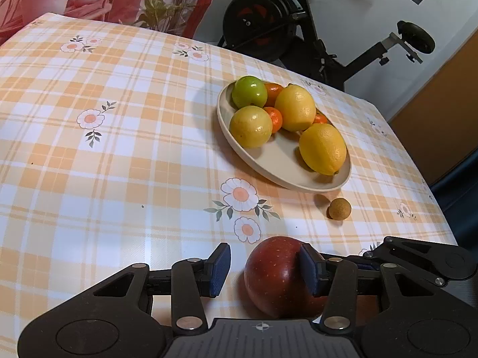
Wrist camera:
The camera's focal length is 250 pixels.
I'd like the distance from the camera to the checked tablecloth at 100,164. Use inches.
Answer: I'd estimate 7.4 in.
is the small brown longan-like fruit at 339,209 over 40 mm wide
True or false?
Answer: False.
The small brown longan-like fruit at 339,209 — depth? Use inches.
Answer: Around 10.7 in.
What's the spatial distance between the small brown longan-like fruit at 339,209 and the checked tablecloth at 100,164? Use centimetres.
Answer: It's about 24.8 cm.
